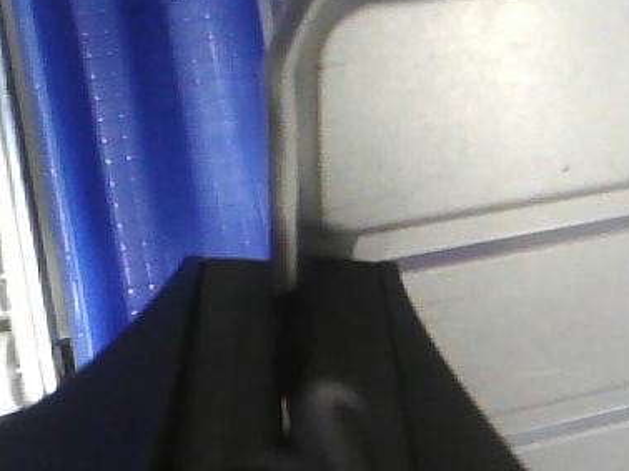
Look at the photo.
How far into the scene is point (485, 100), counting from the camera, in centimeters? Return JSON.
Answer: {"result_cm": 14.3}
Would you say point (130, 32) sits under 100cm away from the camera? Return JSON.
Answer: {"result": true}
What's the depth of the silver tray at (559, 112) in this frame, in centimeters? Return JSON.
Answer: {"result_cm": 14.9}
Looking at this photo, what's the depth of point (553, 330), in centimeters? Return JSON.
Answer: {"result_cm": 16.6}
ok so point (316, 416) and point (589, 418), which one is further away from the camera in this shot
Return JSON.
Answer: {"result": "point (589, 418)"}
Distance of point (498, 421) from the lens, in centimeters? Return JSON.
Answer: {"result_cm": 16.6}
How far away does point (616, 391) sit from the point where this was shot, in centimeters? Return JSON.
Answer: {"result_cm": 17.4}
